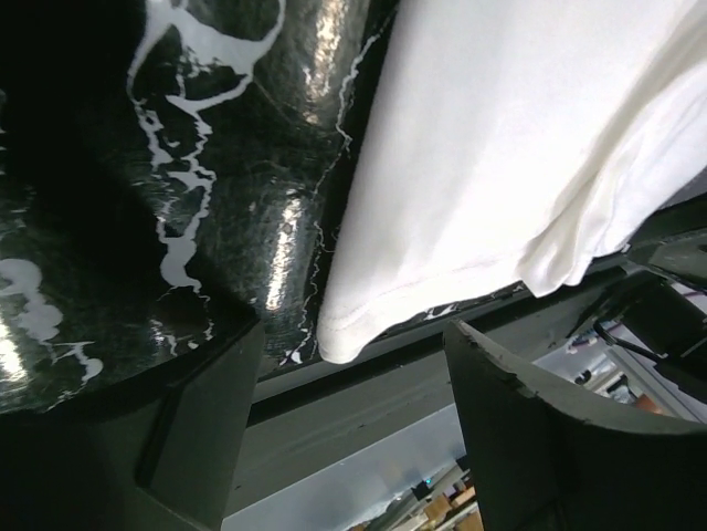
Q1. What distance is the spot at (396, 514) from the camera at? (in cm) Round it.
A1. I'd estimate 74 centimeters.

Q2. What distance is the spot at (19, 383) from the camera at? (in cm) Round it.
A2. I'd estimate 11 centimeters.

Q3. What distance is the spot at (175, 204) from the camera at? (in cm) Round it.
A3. I'd estimate 10 centimeters.

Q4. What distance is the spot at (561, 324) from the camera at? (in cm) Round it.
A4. I'd estimate 41 centimeters.

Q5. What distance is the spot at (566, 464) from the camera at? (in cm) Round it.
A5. I'd estimate 6 centimeters.

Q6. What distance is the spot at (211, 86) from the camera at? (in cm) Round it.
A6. I'd estimate 8 centimeters.

